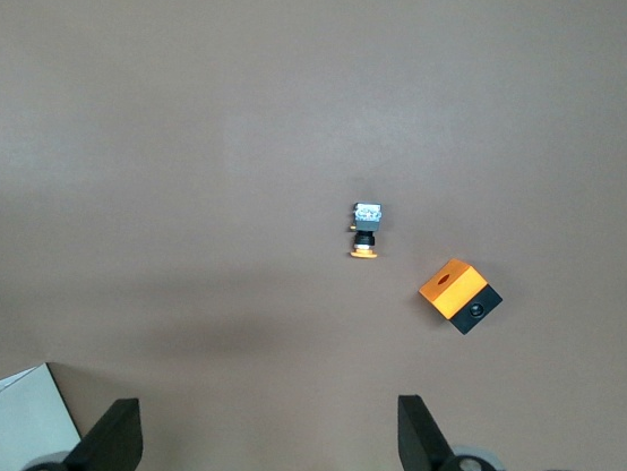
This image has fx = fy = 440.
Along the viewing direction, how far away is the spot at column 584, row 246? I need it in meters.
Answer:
0.654 m
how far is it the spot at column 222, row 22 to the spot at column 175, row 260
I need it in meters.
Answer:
0.348 m
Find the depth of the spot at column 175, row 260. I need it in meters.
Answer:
0.649 m
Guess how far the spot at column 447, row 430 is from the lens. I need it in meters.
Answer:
0.681 m
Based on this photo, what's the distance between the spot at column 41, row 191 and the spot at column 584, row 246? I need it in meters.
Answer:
0.809 m
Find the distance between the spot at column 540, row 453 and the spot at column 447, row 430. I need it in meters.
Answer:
0.152 m
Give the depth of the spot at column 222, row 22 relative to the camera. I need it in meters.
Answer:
0.614 m
